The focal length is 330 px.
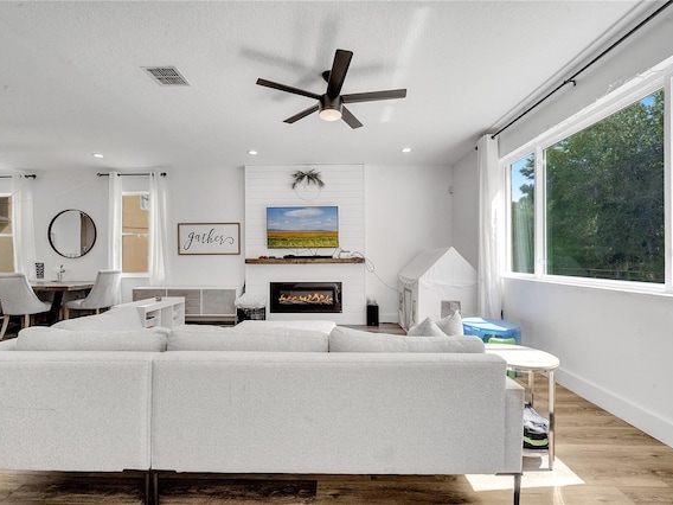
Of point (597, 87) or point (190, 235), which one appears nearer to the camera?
point (597, 87)

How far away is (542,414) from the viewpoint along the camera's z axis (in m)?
2.29

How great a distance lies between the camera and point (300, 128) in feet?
12.3

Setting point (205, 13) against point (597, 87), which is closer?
point (205, 13)

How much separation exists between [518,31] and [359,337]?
2190mm

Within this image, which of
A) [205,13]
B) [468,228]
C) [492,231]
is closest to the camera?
[205,13]

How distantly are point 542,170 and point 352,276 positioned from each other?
2895mm

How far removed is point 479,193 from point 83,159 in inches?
225

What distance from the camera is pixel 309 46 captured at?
224 cm

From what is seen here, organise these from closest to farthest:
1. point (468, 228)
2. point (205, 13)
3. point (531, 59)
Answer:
point (205, 13) < point (531, 59) < point (468, 228)

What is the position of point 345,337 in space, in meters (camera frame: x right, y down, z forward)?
(0.04, 0.40, 1.54)

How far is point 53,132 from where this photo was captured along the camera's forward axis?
381 centimetres

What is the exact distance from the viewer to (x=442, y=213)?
544cm

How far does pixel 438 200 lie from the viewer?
544 centimetres

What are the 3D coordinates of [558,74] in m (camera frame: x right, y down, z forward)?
(1.78, -1.43, 2.66)

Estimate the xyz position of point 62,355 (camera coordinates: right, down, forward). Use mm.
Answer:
(-1218, 456, 1431)

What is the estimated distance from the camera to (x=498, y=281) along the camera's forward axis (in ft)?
12.3

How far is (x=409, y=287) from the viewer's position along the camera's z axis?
4499 mm

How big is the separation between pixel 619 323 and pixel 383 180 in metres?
3.72

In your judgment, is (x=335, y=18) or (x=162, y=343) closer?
(x=162, y=343)

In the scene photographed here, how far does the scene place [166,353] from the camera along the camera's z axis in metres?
1.46

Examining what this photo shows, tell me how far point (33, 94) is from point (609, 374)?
5.24m

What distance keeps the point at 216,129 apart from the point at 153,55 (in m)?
1.44
